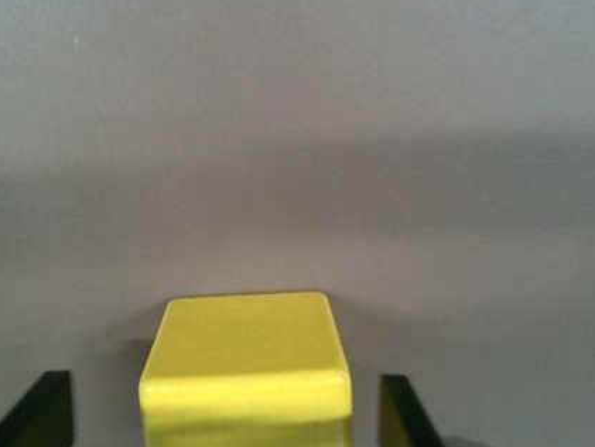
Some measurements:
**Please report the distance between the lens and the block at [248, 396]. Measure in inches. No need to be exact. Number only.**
5

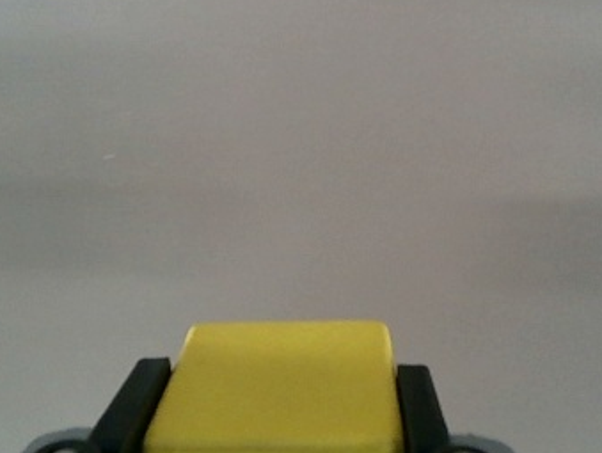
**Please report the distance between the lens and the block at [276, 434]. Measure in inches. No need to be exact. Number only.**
5

